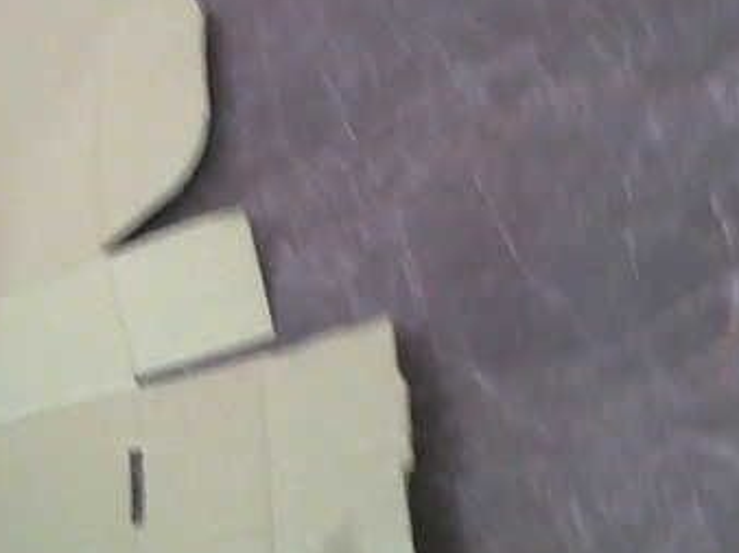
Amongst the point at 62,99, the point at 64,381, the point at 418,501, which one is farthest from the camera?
the point at 62,99

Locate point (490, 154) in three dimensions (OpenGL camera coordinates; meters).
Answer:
(0.028, 0.029, -0.207)

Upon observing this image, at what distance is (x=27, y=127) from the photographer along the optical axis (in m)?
0.29

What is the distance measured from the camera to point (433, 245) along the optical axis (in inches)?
8.13

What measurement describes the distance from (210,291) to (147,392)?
3.3 centimetres

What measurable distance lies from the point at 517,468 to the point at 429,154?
7.9 centimetres

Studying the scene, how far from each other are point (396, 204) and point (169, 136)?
0.266 ft

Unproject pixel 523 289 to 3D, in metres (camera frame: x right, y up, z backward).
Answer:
(0.034, -0.003, -0.194)

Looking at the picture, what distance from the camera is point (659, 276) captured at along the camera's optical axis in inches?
7.16

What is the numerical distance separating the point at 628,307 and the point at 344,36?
0.359 ft

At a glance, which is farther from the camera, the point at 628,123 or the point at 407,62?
the point at 407,62

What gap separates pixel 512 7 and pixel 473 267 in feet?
0.22

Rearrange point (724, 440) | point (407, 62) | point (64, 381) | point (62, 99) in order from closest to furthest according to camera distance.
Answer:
point (724, 440) < point (407, 62) < point (64, 381) < point (62, 99)

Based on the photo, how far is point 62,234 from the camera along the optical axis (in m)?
0.26

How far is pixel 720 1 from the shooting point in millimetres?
194

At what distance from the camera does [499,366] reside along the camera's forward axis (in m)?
0.19

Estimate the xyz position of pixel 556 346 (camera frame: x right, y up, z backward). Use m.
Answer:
(0.040, -0.015, -0.187)

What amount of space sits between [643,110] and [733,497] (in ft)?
0.27

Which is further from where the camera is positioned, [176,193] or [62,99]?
[62,99]

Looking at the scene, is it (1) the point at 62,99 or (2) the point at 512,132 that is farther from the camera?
(1) the point at 62,99

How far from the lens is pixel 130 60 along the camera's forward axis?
272 mm

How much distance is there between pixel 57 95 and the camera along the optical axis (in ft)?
0.93

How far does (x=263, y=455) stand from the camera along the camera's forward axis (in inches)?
8.26
